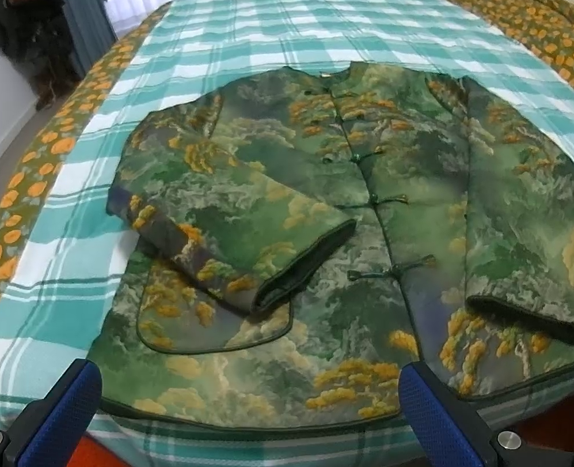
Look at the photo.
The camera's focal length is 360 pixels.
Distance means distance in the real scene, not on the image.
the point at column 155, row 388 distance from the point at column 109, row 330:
7 cm
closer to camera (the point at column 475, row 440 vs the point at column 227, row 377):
the point at column 475, row 440
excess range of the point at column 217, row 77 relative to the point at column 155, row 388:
42 cm
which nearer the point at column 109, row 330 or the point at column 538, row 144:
the point at column 109, row 330
